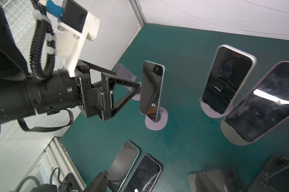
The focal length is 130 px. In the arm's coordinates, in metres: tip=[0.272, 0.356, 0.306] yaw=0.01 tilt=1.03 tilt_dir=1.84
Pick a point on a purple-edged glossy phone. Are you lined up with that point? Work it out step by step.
Purple-edged glossy phone: pixel (275, 100)
Spot straight below the gripper: (192, 180)
Offset right in the picture ≈ 0.177 m
Offset up in the picture ≈ 0.117 m
Picture right, in the arm's axes = (cos(yaw), sin(yaw)) = (cos(0.01), sin(0.01)) = (1.000, 0.010)
Picture up, in the arm's axes = (-sin(yaw), cos(yaw)) = (-0.010, 1.000)
Move = offset right × picture right + offset up × picture up = 0.177 × (1.000, 0.010) + 0.117 × (-0.010, 1.000) = (0.176, 0.119) m
New position = tip + move = (0.272, 0.356) + (0.176, 0.119) = (0.448, 0.475) m
Distance to move = √(0.176² + 0.119²) = 0.212 m
Lined up (within 0.02 m)? 0.212 ≥ 0.02, so no
